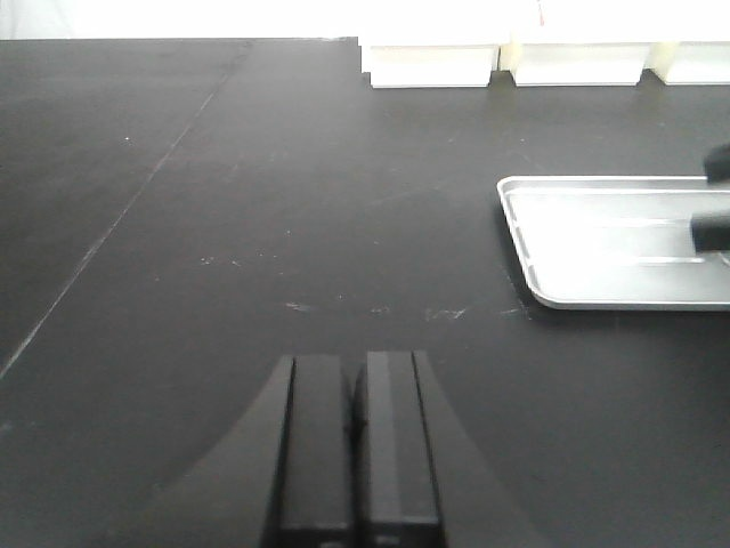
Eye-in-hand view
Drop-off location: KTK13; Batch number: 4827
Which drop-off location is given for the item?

The drop-off location is KTK13.

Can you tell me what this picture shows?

A gripper hovers over a scuffed dark surface with an empty silver metal tray on the right and white bins along the far edge.

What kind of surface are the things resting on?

A scuffed, dark tabletop

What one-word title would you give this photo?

Workspace

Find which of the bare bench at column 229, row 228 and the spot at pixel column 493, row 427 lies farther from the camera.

The bare bench at column 229, row 228

